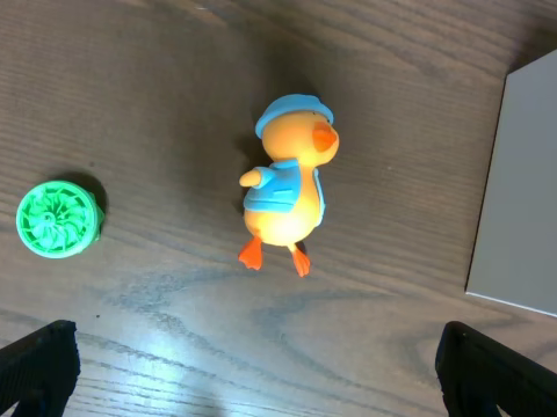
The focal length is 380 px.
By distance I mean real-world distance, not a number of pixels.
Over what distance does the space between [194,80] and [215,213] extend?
0.340 ft

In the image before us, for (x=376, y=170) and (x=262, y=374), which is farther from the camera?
(x=376, y=170)

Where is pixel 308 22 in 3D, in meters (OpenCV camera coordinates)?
(0.023, -0.149, 0.302)

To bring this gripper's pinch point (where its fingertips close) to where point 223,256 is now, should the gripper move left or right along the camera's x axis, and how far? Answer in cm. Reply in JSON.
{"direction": "left", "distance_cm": 3.4}

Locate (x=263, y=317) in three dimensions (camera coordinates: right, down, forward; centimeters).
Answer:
(-1.1, 8.3, 28.4)

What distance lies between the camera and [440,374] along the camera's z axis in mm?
100

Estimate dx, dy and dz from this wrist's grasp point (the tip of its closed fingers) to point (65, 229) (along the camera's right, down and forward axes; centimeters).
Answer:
(-13.4, -2.0, 14.5)

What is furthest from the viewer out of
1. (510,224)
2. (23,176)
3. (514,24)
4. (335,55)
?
(514,24)

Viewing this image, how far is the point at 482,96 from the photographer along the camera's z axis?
1.064ft

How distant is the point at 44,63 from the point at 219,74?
0.427 feet

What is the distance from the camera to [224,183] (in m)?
0.284

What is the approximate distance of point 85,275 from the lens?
264 millimetres

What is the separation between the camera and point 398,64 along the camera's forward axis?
31.3 cm

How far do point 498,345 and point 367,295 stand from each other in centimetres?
22.0

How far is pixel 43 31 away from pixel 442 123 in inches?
12.57

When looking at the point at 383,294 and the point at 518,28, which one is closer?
the point at 383,294

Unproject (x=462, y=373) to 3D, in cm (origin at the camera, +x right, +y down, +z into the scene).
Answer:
(4.3, 3.9, 9.0)

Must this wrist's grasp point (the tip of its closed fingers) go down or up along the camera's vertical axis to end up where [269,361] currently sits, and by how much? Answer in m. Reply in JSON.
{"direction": "down", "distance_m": 0.082}

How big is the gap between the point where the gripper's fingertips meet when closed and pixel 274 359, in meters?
0.205

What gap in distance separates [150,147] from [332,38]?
0.168m

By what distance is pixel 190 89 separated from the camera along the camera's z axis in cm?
28.4

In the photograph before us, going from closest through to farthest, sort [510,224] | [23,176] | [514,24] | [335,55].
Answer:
[23,176] < [510,224] < [335,55] < [514,24]

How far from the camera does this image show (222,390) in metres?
0.276

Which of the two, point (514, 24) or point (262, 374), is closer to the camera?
point (262, 374)

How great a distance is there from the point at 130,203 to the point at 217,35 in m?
0.146

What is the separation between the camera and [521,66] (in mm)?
332

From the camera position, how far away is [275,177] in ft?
0.799
